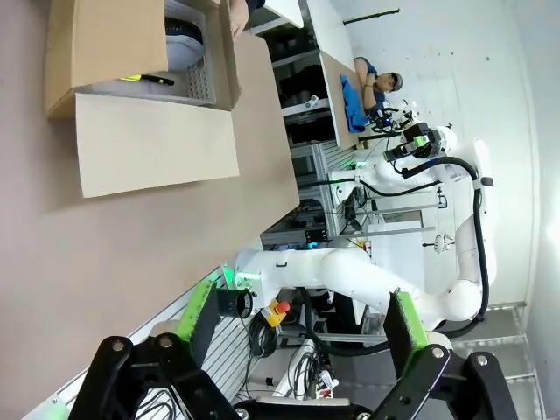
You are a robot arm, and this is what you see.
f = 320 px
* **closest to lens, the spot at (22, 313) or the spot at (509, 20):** spot at (22, 313)
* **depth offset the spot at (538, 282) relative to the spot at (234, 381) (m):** 1.39
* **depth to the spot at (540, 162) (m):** 2.19
